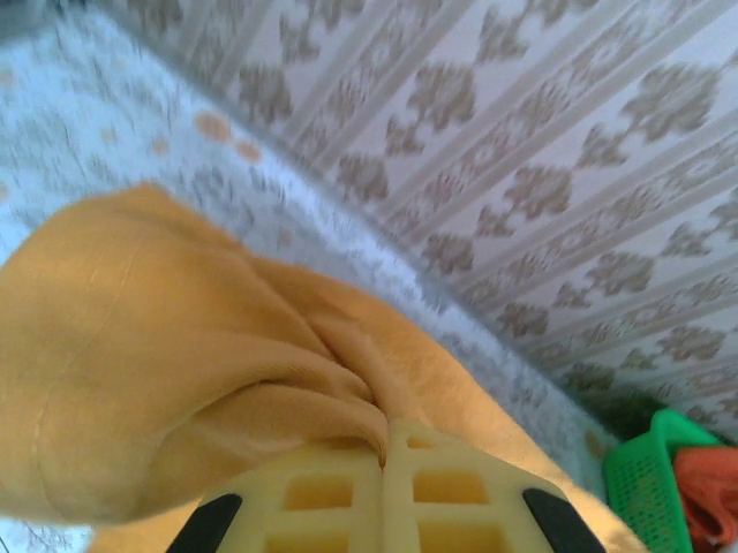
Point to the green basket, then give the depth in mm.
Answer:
[646, 485], 518 mm

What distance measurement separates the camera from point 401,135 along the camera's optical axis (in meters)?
0.47

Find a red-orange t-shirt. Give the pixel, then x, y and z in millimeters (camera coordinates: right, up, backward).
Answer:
(709, 485), at (405, -251, -535)

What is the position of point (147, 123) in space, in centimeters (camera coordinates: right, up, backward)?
(-20.6, 14.0, -40.7)

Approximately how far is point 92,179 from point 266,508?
37.5 centimetres

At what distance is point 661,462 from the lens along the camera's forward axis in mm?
512

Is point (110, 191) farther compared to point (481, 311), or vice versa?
point (481, 311)

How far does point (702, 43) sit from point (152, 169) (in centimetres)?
45.9

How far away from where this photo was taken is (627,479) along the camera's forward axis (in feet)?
1.79

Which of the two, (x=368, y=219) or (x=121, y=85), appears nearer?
(x=121, y=85)

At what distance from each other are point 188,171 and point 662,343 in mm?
578

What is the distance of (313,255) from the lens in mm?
456

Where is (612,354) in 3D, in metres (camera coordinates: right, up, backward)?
(0.317, -0.102, -0.590)

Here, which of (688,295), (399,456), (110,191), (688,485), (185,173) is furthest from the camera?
(688,485)

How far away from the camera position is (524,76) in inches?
15.71

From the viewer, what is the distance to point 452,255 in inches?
21.99

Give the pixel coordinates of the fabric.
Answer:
(209,369)

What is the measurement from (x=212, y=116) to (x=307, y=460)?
457 mm

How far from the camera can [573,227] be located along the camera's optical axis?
48.4 cm

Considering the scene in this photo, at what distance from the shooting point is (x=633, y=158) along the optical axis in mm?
417
